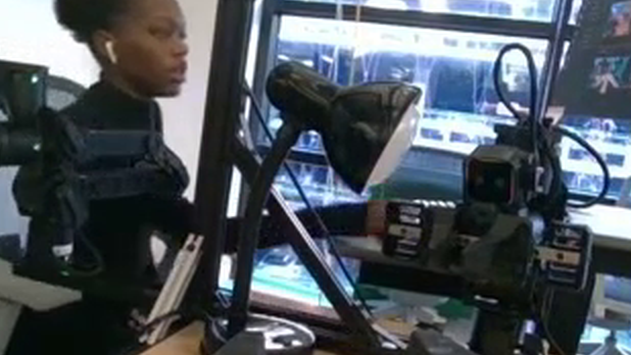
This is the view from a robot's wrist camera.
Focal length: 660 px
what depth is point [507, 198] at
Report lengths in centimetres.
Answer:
61 cm
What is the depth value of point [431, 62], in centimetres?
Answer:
333 cm
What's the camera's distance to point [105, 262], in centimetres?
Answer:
85 cm
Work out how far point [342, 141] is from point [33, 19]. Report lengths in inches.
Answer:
87 in
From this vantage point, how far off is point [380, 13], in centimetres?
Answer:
338 cm
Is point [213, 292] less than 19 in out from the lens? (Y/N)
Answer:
N
